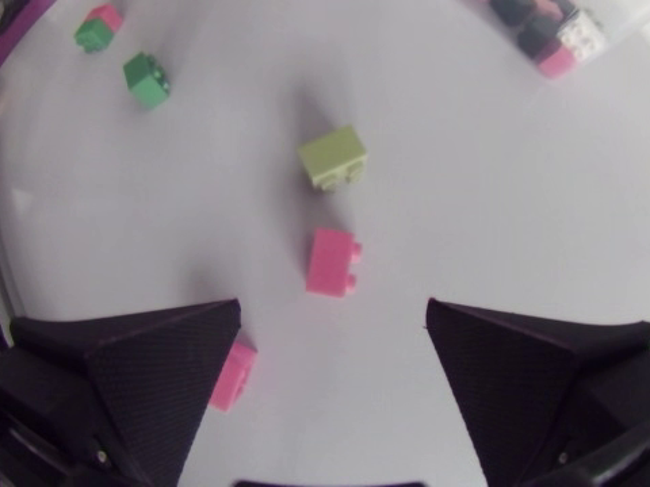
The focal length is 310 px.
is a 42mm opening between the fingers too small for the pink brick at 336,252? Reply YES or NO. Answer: NO
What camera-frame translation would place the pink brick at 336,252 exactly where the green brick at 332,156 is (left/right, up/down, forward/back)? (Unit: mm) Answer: 2 left, 48 up, 7 forward
